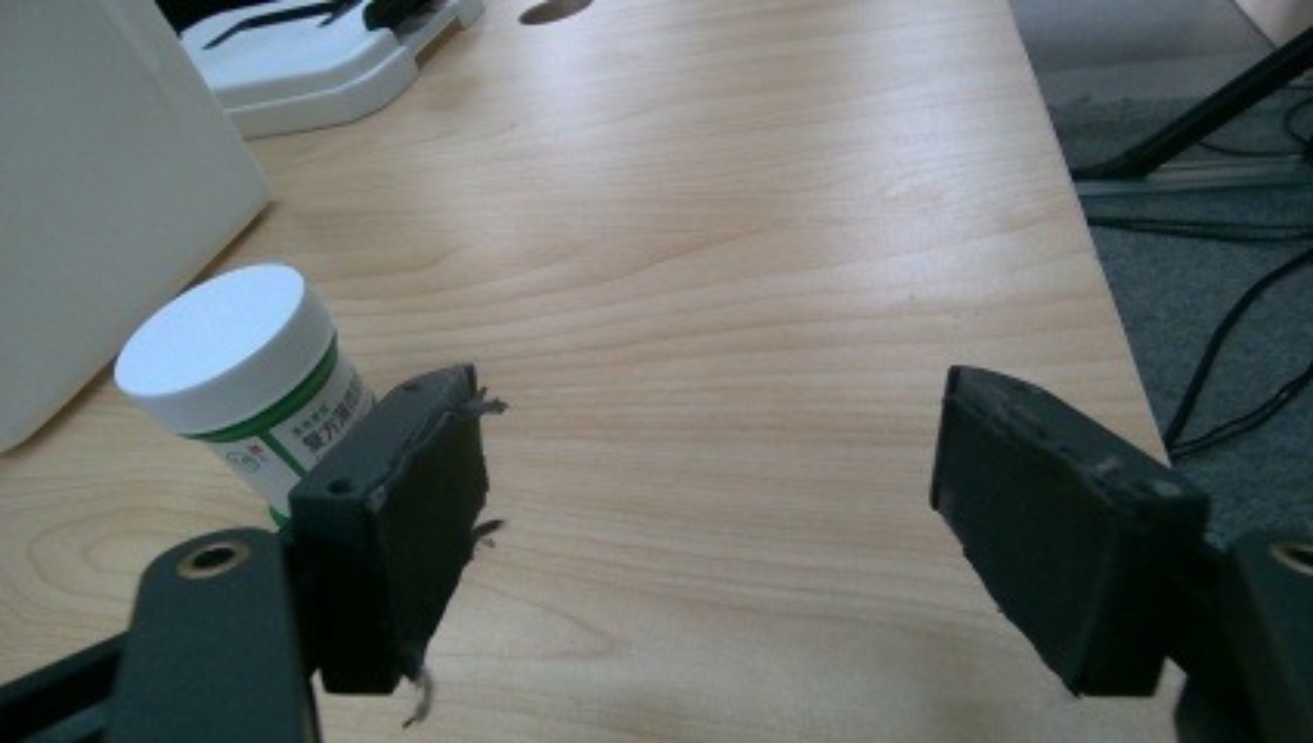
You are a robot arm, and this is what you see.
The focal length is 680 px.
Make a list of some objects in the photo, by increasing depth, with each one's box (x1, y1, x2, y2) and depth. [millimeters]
- white plastic bottle: [115, 263, 375, 523]; 127 mm
- white box: [0, 0, 269, 452]; 232 mm
- white plastic device: [183, 0, 483, 139]; 341 mm
- black cable: [1167, 362, 1313, 461]; 810 mm
- black cable: [1164, 251, 1313, 449]; 913 mm
- black cable: [1087, 217, 1313, 245]; 989 mm

